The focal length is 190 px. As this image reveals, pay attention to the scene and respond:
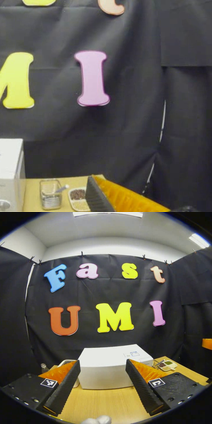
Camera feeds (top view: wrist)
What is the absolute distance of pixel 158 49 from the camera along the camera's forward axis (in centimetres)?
100.3

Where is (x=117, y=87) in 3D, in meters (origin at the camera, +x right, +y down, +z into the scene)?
(0.065, -0.108, 0.953)

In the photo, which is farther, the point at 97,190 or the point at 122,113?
the point at 122,113

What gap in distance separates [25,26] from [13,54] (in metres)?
0.18

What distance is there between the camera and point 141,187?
1.14 m

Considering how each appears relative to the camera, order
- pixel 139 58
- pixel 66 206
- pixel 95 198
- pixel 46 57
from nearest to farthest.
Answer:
pixel 95 198, pixel 66 206, pixel 46 57, pixel 139 58

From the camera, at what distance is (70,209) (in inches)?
23.12

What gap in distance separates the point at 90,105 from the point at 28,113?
31.4 centimetres

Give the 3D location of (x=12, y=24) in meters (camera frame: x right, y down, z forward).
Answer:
(-0.424, -0.472, 0.732)

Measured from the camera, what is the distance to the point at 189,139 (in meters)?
0.87

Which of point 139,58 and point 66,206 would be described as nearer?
point 66,206

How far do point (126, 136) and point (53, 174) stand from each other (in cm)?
46.6

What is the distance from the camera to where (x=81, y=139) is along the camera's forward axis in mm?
916

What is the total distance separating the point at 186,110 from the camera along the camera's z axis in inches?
35.31

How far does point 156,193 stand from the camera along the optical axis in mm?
1068

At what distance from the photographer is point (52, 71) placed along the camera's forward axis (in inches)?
33.08

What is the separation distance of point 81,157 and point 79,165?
0.05 metres

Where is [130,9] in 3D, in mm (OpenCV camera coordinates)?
(201, -612, 913)

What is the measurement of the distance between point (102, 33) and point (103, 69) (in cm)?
21.8

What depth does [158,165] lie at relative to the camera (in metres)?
1.09

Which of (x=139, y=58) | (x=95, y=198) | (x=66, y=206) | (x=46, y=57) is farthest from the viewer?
(x=139, y=58)

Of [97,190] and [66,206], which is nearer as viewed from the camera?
[97,190]

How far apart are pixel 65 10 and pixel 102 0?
226 mm
